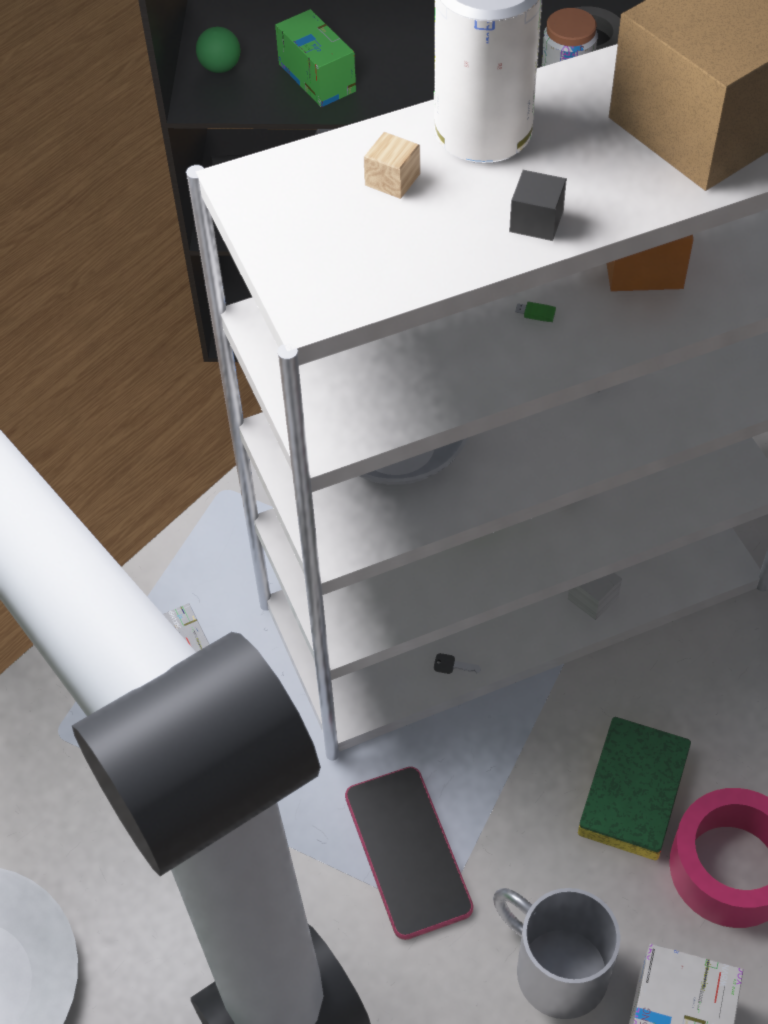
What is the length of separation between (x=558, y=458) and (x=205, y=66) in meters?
1.317

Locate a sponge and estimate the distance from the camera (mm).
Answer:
[634,788], 1344 mm

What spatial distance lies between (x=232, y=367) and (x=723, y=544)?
0.559m

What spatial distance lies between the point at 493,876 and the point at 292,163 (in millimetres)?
641

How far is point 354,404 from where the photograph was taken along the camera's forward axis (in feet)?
3.564

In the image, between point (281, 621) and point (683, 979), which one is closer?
point (683, 979)

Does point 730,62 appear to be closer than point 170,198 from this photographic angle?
Yes

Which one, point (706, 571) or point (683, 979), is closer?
point (683, 979)

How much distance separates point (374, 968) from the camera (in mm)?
1283

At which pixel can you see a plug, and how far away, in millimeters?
(537,311), 1126 millimeters

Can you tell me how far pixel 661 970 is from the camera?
120.3cm

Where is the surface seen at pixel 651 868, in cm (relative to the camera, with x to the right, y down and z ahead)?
(23.1, 30.7, 132.8)

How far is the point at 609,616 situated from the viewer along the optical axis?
1452 mm

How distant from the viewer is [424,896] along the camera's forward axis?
1.309m

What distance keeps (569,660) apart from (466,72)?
64.4cm

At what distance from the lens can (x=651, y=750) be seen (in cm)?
136.4

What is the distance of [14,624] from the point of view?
95.26 inches

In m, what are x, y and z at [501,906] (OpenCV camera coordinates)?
(0.096, 0.324, 1.265)

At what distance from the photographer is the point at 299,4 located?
2426 millimetres
